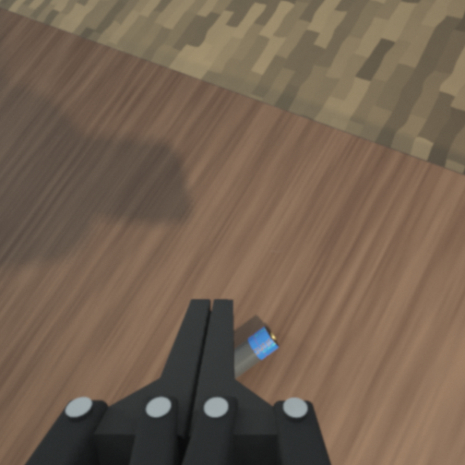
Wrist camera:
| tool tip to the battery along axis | 0.08m |
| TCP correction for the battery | right 0.01m, down 0.08m |
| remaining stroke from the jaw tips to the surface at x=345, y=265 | 0.11m |
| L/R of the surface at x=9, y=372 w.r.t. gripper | left |
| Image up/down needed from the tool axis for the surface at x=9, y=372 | down |
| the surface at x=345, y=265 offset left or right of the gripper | right 0.07m |
